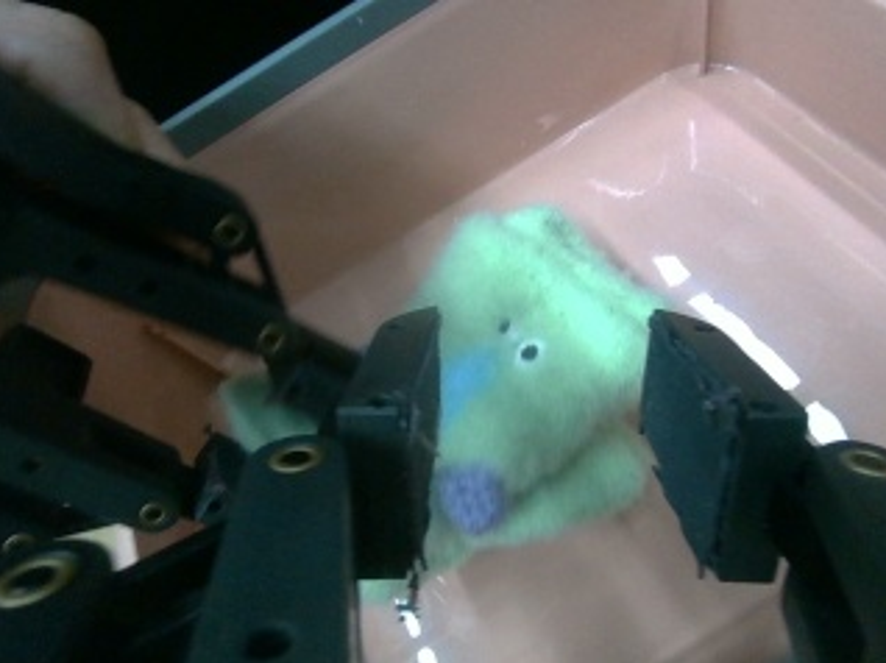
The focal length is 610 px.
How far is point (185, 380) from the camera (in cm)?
22.2
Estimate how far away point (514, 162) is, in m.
0.24
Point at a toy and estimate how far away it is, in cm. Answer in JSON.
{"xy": [550, 318], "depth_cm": 15.2}
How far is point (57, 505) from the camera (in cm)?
11.2
